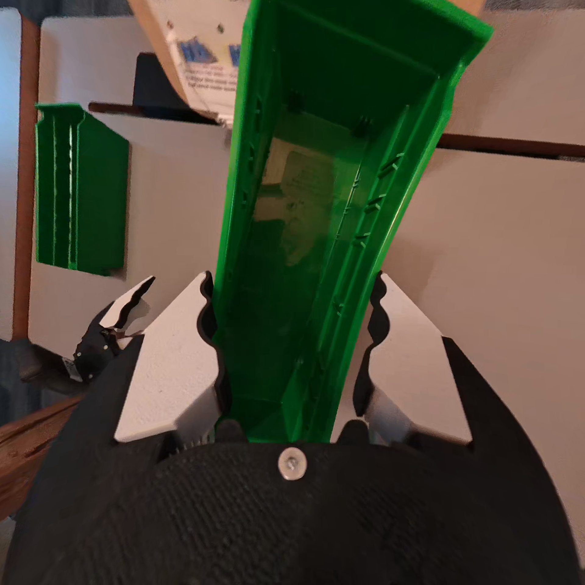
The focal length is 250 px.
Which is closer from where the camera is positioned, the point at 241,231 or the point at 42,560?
the point at 42,560

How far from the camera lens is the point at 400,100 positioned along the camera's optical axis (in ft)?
0.497

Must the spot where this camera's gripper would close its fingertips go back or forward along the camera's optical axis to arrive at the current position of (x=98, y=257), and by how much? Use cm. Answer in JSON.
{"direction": "forward", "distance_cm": 33.1}

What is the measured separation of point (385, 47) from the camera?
125 mm

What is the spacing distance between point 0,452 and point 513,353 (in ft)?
4.024

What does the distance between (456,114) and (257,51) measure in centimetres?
38.2

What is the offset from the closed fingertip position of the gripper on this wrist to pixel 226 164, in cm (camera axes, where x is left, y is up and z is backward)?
(12.3, 22.4, -30.5)

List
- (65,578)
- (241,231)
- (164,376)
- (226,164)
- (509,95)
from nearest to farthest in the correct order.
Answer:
(65,578)
(164,376)
(241,231)
(509,95)
(226,164)

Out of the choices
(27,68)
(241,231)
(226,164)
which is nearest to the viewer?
(241,231)

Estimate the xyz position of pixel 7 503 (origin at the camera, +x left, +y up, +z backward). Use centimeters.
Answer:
(76.7, -56.9, -66.1)

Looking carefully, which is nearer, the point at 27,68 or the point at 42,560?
the point at 42,560

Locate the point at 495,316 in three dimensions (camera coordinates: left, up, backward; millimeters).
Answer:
(-306, -36, -370)

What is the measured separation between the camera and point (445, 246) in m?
0.379

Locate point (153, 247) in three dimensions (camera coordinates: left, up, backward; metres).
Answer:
(0.294, 0.096, -0.519)

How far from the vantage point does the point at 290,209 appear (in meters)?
0.195

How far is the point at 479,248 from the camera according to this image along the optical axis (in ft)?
1.205

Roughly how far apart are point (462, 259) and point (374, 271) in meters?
0.325

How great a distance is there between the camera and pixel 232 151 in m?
0.115

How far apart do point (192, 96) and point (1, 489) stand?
1.046m

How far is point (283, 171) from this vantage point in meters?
0.189

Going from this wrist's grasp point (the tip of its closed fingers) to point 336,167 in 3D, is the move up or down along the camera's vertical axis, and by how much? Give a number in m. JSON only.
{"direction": "up", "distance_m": 0.084}

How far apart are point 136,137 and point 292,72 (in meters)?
0.509

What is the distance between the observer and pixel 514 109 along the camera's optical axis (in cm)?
33.9

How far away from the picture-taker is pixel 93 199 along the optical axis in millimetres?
455

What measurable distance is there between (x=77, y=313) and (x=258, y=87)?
707mm

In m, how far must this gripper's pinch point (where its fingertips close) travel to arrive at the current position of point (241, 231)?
0.041
